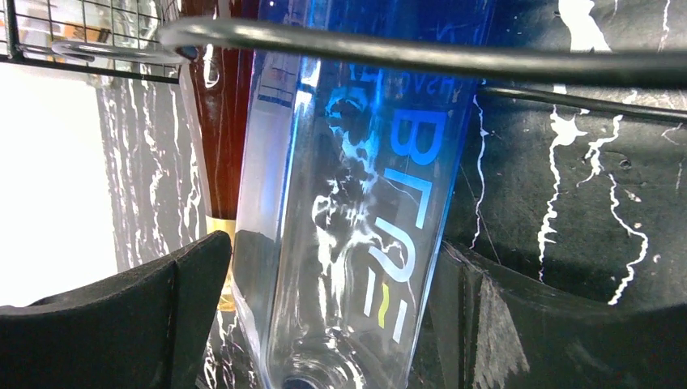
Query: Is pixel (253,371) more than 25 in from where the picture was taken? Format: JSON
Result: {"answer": false}
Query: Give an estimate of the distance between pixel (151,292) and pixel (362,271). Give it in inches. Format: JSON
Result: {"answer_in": 3.0}
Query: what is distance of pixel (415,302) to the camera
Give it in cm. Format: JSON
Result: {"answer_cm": 13.2}
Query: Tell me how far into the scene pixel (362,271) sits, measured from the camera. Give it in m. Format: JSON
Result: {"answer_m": 0.140}
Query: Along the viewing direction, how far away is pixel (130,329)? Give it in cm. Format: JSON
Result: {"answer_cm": 7.8}
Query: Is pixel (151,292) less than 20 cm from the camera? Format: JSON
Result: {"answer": true}
